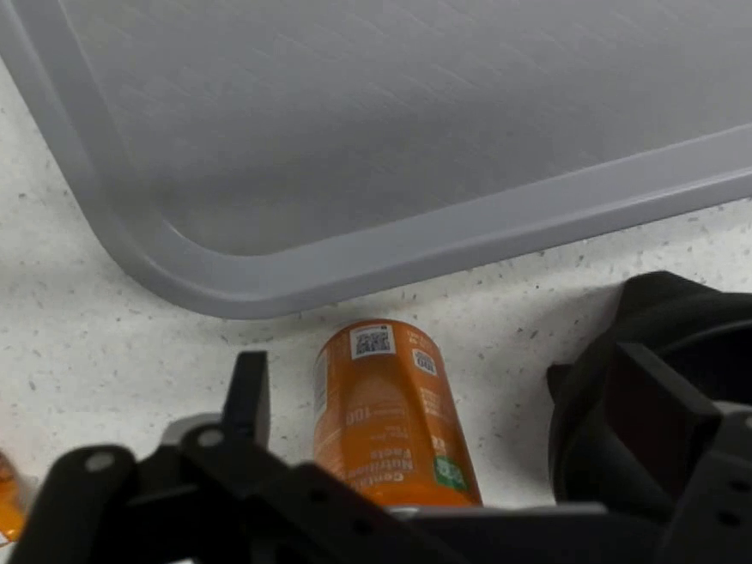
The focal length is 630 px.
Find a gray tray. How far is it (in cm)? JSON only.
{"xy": [319, 151], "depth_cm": 23.0}
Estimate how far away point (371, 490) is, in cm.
18.5
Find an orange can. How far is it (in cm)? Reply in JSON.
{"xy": [388, 432], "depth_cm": 20.4}
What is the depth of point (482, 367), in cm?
28.2
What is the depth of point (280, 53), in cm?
21.2
